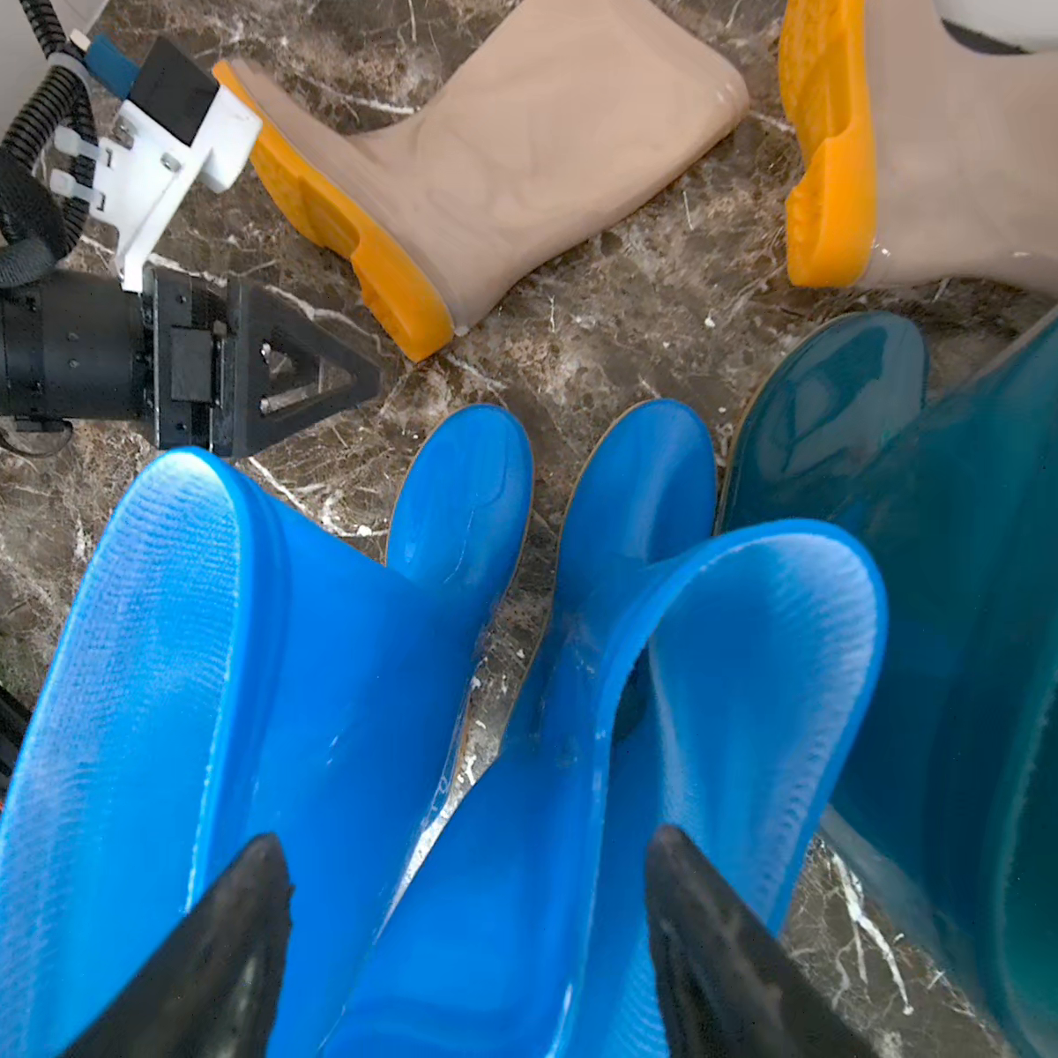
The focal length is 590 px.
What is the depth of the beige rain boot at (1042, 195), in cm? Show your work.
Real span ≈ 12.8 cm
Opposite edges: (1039, 289), (1047, 52)
Apparent span = √((1047 - 1039)² + (289 - 52)²) = 237 px
Depth = focal length · real span / apparent span = 590 · 12.8 / 237 = 31.9 cm
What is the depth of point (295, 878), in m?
0.136
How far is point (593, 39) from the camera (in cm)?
40.5
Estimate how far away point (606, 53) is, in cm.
40.3
